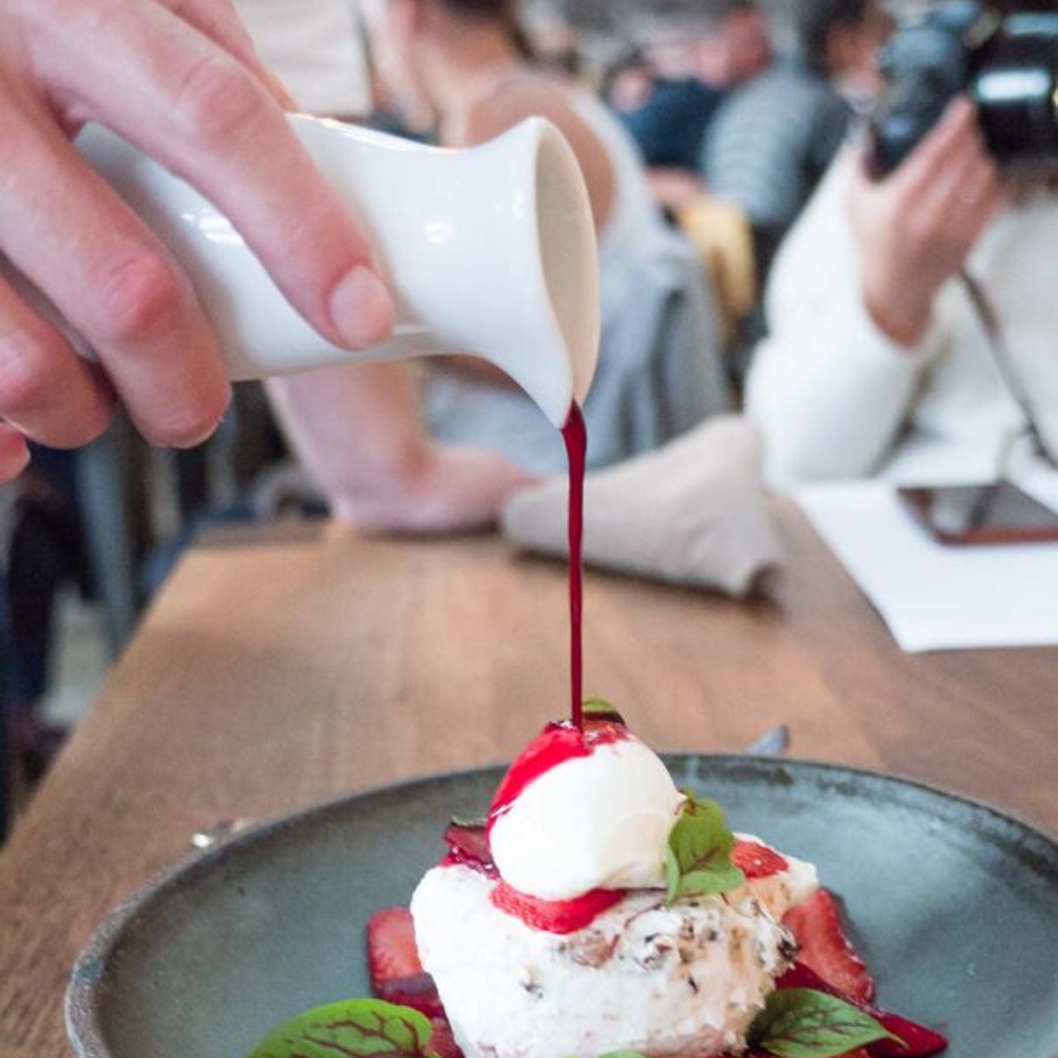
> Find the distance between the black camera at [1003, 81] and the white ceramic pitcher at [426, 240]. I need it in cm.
66 cm
